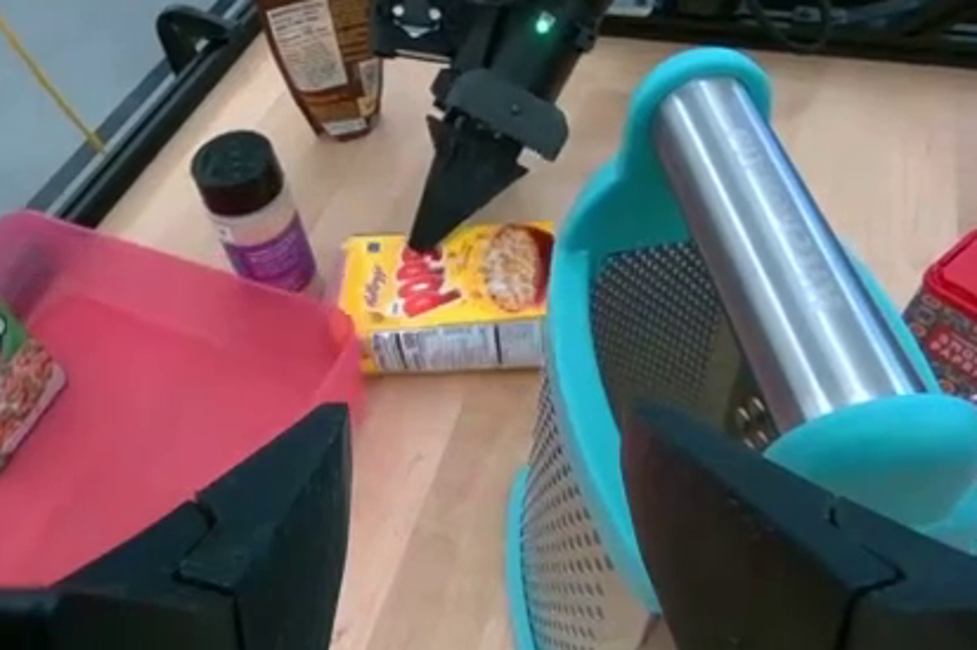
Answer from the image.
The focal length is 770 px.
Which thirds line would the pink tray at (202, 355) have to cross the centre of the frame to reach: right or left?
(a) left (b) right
b
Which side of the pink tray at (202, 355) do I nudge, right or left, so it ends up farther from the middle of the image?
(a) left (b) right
b
